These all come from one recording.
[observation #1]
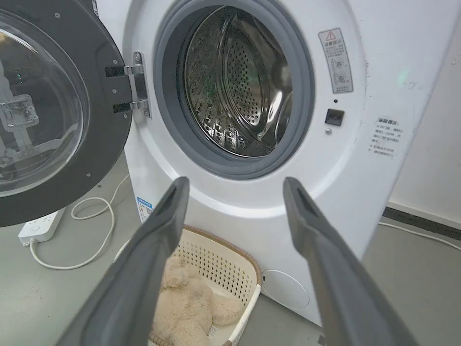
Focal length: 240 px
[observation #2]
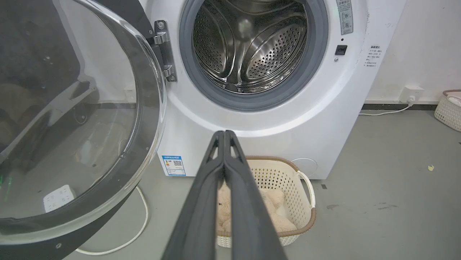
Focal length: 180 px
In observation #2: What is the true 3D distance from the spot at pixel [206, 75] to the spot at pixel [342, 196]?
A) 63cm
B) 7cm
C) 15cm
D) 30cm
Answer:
A) 63cm
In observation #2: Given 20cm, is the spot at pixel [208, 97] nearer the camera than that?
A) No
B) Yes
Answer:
A) No
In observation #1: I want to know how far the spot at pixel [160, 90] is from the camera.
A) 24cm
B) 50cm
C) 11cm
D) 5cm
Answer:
B) 50cm
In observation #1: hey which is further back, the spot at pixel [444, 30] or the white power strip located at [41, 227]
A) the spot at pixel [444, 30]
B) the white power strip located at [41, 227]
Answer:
B) the white power strip located at [41, 227]
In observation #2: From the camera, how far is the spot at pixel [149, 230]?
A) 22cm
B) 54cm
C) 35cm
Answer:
B) 54cm
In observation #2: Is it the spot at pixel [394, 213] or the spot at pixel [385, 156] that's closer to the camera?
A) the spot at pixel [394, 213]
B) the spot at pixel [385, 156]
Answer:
A) the spot at pixel [394, 213]
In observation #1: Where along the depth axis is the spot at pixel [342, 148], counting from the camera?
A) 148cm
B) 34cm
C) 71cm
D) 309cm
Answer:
B) 34cm
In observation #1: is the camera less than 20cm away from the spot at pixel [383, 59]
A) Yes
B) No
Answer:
B) No
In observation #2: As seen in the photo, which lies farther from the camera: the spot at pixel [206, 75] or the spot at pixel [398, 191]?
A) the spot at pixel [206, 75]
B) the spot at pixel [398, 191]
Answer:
B) the spot at pixel [398, 191]
